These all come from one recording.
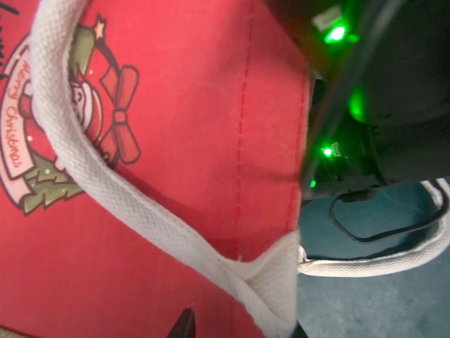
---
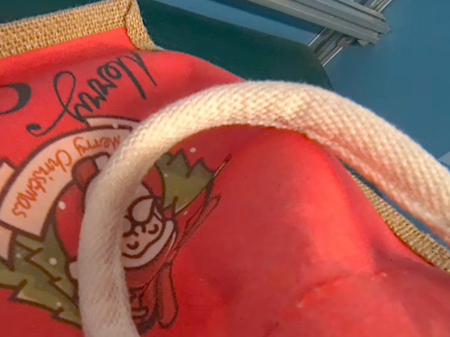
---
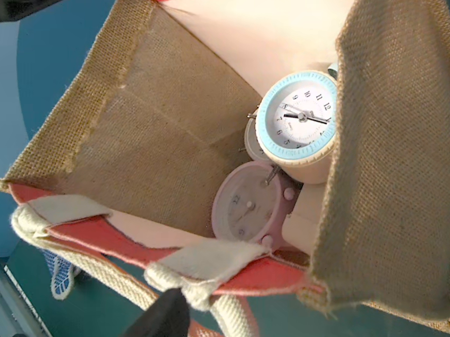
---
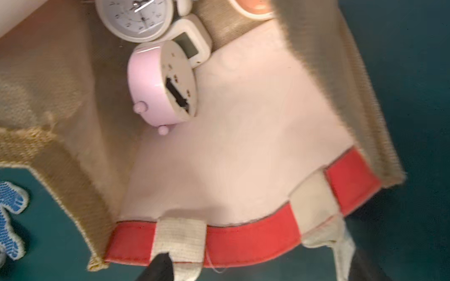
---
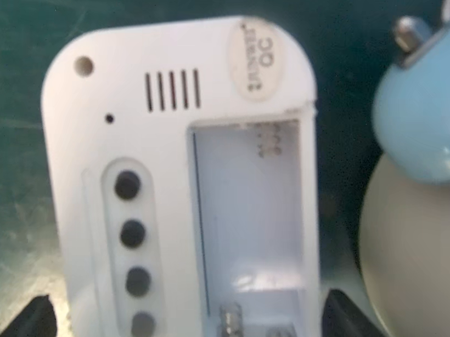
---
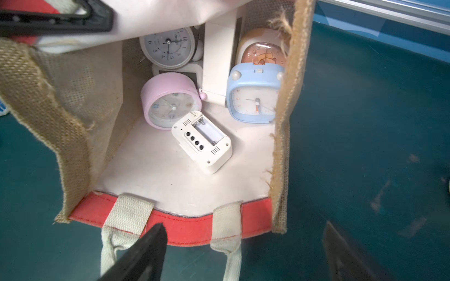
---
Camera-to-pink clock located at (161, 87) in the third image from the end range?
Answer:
About 26.0 cm
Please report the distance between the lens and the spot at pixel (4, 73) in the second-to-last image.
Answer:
About 9.1 cm
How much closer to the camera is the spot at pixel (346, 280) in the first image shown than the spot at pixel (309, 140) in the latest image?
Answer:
9.0 cm
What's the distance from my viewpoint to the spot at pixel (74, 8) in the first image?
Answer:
About 11.0 cm
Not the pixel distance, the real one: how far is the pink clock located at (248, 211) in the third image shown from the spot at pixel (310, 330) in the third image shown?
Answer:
About 12.3 cm
